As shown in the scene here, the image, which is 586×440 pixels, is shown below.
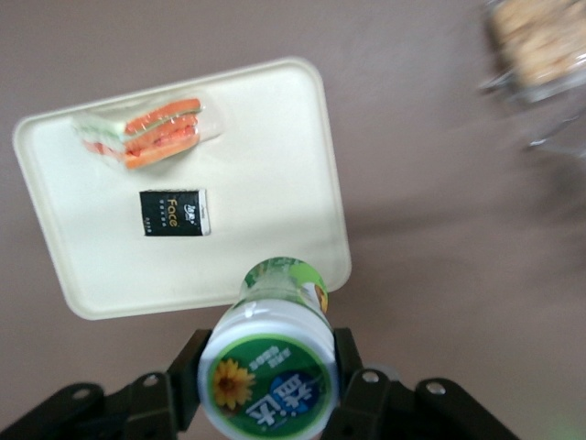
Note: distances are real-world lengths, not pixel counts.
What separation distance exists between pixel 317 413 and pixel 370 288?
12.21 inches

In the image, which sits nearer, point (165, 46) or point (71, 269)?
point (165, 46)

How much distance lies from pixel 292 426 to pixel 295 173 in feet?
1.001

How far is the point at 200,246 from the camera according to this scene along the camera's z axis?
1.442 feet

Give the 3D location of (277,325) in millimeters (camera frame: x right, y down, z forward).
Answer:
(-7, 38, 126)

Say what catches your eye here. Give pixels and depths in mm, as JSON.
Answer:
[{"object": "green gum", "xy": [273, 368], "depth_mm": 128}]

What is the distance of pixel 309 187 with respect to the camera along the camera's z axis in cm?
40.8

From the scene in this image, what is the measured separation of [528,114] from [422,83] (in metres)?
0.115

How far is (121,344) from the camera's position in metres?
0.485

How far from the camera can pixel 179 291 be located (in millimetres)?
457

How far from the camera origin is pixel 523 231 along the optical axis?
0.396 metres

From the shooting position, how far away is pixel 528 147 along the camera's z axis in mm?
375

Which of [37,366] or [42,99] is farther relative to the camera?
[37,366]

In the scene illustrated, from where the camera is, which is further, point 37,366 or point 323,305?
point 37,366

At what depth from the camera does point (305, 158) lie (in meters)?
0.402

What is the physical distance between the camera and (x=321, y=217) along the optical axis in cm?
41.4

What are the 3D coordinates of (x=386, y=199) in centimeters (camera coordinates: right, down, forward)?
(10.3, -2.4, 40.4)

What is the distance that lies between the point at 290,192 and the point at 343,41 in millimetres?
173
